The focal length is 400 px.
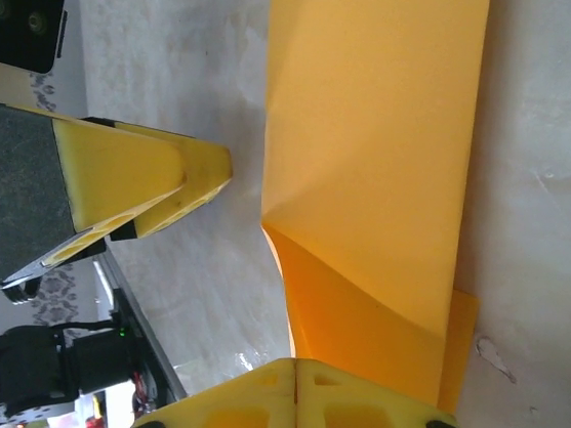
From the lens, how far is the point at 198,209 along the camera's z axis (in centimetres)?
25.9

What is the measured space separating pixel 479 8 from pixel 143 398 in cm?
46.8

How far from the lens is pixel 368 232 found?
0.404 feet

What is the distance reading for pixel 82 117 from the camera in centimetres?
62.6

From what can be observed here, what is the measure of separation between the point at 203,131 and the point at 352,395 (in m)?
0.19

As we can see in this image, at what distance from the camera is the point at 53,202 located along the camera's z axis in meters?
0.13

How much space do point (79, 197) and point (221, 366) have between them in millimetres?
167

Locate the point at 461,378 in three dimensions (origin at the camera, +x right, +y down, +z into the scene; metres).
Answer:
(0.047, 0.044, 0.104)

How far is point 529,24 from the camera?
0.08 meters

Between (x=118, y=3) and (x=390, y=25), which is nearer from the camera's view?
(x=390, y=25)

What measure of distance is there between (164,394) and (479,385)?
1.135ft

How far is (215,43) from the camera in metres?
0.21

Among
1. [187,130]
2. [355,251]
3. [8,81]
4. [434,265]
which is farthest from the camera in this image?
[187,130]

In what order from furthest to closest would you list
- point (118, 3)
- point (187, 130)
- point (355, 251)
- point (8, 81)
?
point (118, 3) > point (187, 130) > point (8, 81) > point (355, 251)

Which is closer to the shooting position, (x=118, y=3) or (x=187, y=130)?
(x=187, y=130)

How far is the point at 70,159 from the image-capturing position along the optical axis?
0.406 feet

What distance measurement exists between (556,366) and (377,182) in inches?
2.47

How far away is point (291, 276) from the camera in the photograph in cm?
14.6

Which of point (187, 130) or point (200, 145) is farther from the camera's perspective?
point (187, 130)

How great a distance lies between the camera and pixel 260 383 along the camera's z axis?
77 mm

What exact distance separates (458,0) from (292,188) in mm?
82

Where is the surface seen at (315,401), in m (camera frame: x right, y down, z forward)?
(0.005, 0.033, 0.069)

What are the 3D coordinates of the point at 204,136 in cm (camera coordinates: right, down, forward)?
(-4.7, -4.5, 23.5)
